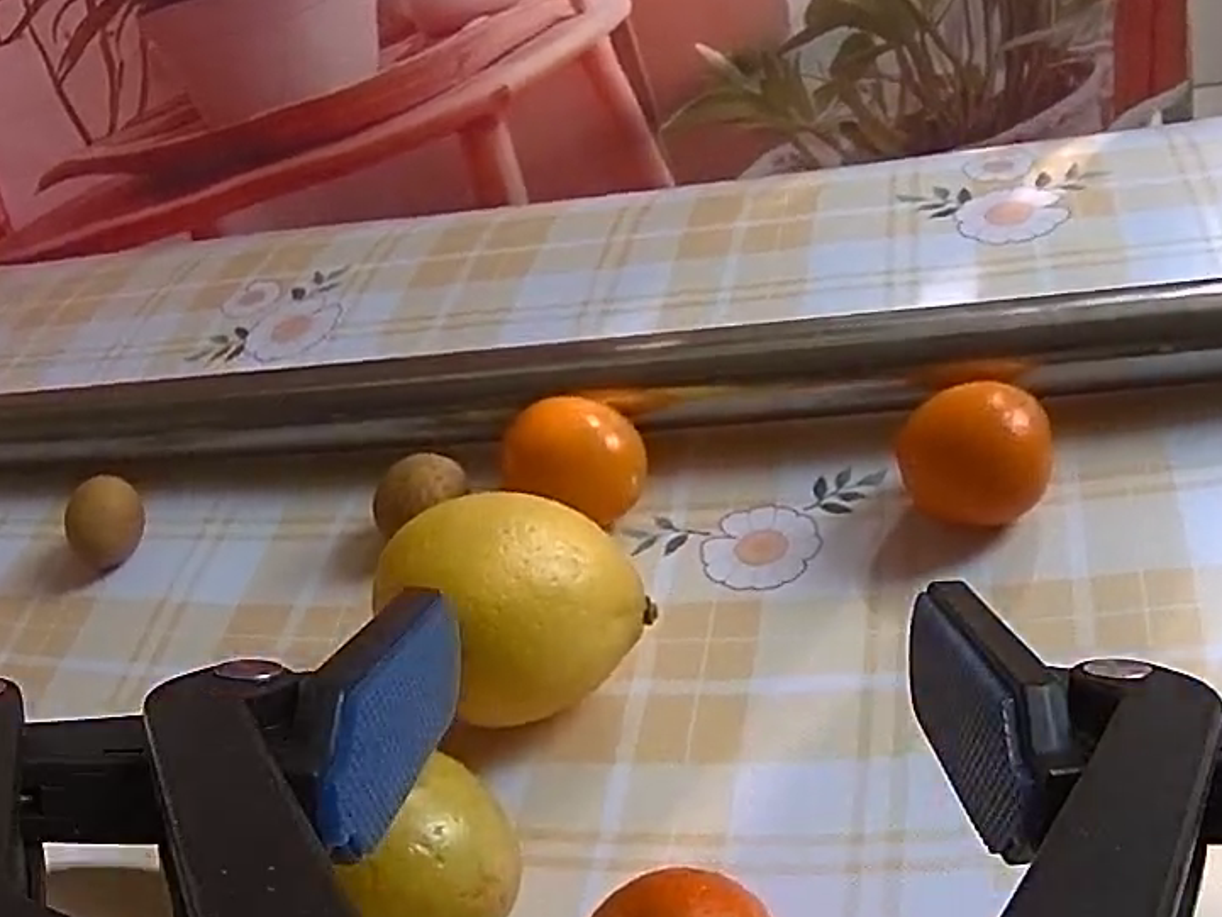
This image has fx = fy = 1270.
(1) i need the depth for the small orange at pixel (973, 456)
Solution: Around 30.0 cm.
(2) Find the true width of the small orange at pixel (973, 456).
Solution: Around 3.9 cm.
